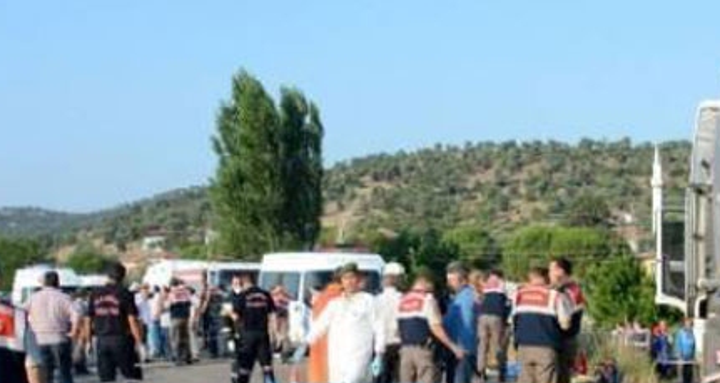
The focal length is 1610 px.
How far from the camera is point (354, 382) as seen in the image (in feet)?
44.1

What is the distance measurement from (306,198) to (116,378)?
4850 cm

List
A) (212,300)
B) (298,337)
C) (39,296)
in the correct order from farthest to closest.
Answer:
(212,300)
(298,337)
(39,296)

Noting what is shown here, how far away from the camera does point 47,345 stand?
18.4m

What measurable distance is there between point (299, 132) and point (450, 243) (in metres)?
8.24

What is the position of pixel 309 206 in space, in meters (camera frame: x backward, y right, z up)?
(-65.86, -2.04, -0.62)

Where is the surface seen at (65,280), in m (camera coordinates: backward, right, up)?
(-41.39, -7.47, -2.26)

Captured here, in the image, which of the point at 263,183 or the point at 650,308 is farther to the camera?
the point at 263,183

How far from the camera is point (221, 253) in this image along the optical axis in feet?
217

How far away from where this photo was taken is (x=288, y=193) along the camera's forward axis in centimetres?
6519

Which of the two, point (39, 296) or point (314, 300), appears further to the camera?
point (39, 296)

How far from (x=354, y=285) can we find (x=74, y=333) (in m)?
8.18

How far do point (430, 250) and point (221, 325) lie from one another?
18350mm

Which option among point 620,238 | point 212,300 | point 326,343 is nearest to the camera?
point 326,343

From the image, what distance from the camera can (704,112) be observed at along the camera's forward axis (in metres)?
16.1

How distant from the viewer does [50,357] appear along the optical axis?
18629 mm

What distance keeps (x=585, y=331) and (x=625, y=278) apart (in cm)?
472

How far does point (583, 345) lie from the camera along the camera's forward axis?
25.5 meters

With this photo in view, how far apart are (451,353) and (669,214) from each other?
3.43m

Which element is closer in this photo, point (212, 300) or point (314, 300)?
point (314, 300)

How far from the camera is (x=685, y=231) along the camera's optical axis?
56.4 feet

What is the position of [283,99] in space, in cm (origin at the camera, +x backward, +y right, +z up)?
(-6605, -312, 374)

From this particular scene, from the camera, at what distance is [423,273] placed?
1600 cm
